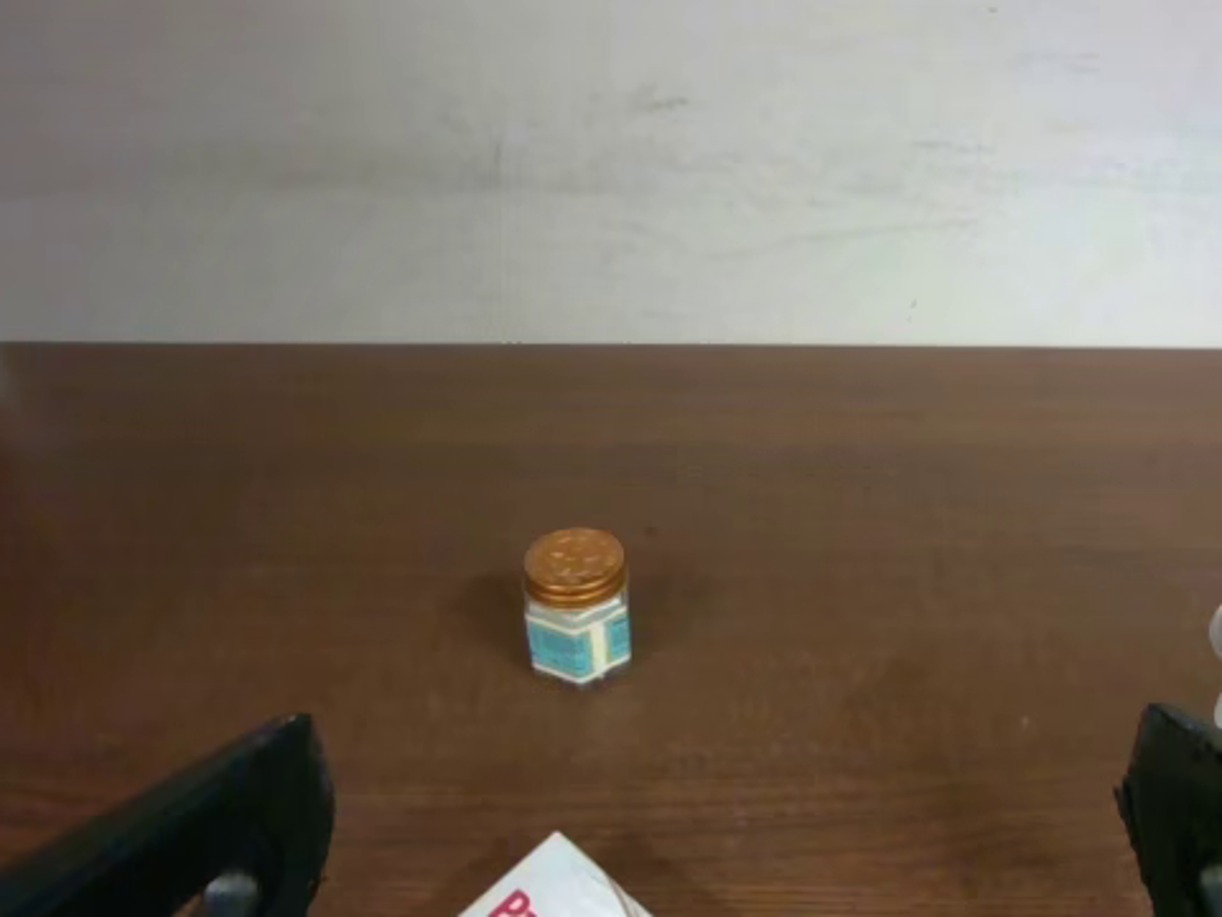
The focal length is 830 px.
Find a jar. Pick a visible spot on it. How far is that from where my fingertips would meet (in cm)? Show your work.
Where the fingertips would meet: at (727, 753), depth ≈ 9.5 cm
Jar: at (576, 622), depth ≈ 30.6 cm
Ahead = object depth − fingertip depth = 30.6 − 9.5 = 21.1 cm
Right of the fingertips ≈ -5.8 cm
Down from the fingertips ≈ 2.6 cm
Straight-line distance = √(ahead² + right² + down²) = √(21.1² + (-5.8)² + 2.6²) = 22.0 cm
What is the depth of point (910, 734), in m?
0.307
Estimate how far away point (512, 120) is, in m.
0.544
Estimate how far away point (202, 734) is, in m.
0.304
